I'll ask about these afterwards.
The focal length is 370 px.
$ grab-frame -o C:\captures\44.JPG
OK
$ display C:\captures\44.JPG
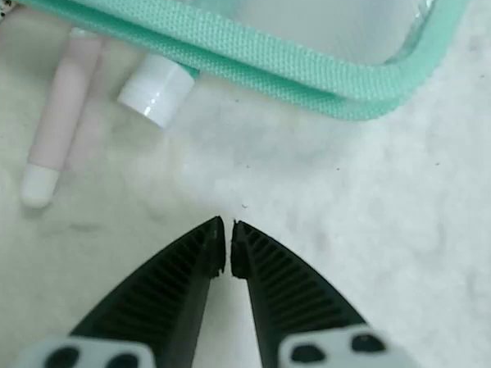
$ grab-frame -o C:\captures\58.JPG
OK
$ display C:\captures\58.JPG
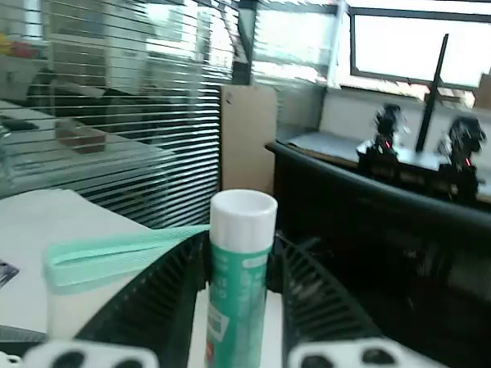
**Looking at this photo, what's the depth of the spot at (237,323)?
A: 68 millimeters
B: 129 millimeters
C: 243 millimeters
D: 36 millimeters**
B: 129 millimeters

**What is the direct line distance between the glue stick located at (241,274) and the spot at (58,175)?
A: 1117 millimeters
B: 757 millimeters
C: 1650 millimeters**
B: 757 millimeters

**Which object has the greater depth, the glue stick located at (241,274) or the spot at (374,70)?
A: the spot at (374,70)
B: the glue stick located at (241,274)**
A: the spot at (374,70)

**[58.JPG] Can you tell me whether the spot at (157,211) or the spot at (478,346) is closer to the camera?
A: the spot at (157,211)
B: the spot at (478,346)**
B: the spot at (478,346)

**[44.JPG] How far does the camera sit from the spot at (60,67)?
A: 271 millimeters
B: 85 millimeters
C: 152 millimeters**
C: 152 millimeters

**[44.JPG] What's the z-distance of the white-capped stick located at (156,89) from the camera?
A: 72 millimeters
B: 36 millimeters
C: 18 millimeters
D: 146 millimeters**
D: 146 millimeters

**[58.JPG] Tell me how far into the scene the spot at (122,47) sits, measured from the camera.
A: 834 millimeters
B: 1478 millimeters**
A: 834 millimeters

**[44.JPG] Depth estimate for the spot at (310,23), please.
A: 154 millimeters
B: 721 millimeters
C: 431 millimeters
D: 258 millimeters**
A: 154 millimeters

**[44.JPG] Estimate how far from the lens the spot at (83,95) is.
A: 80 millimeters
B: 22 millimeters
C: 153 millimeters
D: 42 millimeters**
C: 153 millimeters

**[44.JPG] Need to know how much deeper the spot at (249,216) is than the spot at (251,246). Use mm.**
27 millimeters

